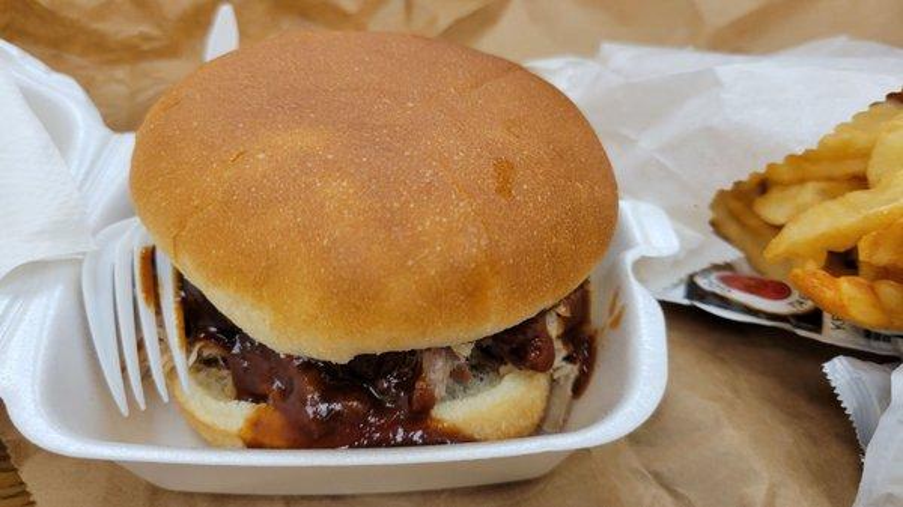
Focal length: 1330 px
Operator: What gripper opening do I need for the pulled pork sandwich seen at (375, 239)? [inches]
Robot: 4 in
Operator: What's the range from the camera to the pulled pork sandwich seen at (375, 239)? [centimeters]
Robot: 29 cm
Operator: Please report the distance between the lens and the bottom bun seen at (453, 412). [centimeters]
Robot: 32 cm
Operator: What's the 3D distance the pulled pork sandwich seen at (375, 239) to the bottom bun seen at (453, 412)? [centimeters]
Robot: 5 cm
